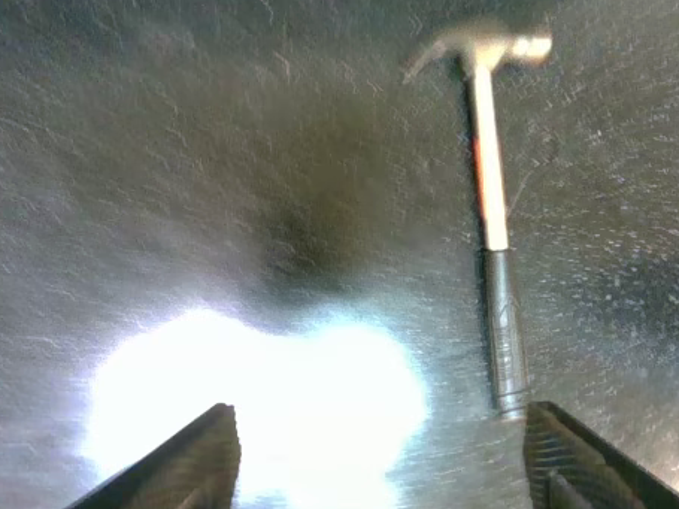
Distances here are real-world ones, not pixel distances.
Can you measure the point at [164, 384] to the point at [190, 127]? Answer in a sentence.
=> Measured point to point, the point at [164, 384] and the point at [190, 127] are 0.111 m apart.
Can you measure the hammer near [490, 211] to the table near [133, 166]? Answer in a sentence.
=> Measured point to point, the hammer near [490, 211] and the table near [133, 166] are 0.159 m apart.
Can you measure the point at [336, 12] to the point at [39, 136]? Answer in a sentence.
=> Measured point to point, the point at [336, 12] and the point at [39, 136] are 0.136 m apart.
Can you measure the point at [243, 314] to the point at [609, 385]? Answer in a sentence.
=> Measured point to point, the point at [243, 314] and the point at [609, 385] are 0.181 m apart.
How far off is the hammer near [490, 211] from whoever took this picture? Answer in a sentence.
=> The estimated depth of the hammer near [490, 211] from the camera is 0.225 m.
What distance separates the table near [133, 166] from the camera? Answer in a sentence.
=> In camera coordinates, the table near [133, 166] has a depth of 0.215 m.
